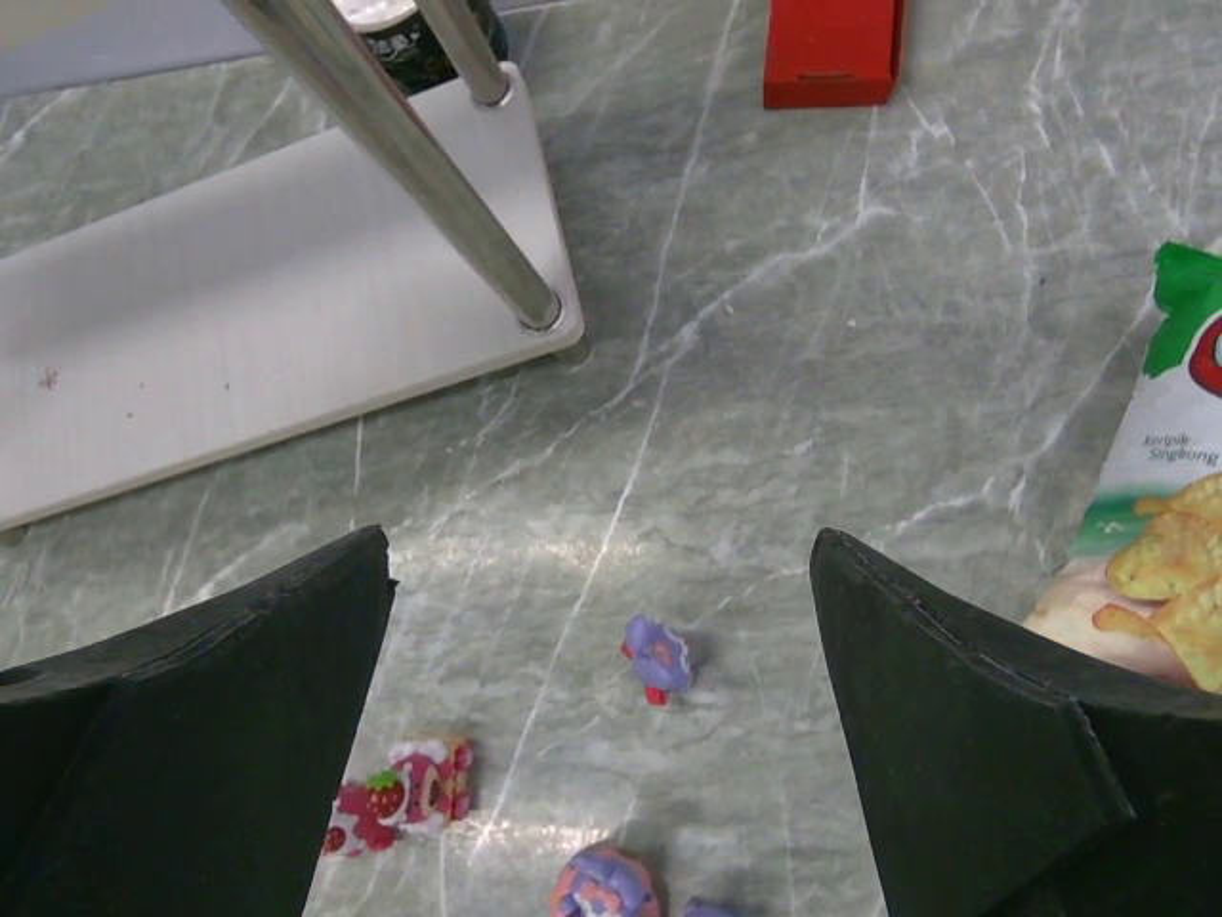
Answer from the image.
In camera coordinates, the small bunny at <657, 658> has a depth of 39.3 cm.
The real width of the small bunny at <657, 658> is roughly 3.2 cm.
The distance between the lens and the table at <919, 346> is 45.3 cm.
